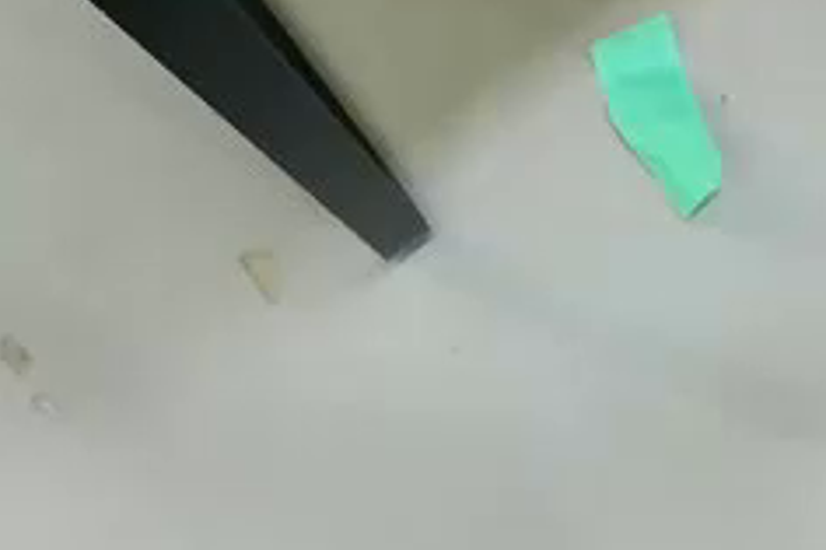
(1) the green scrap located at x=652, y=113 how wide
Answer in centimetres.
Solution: 1.8 cm
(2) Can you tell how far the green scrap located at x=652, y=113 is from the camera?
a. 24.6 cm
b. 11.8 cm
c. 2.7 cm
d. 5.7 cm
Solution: a
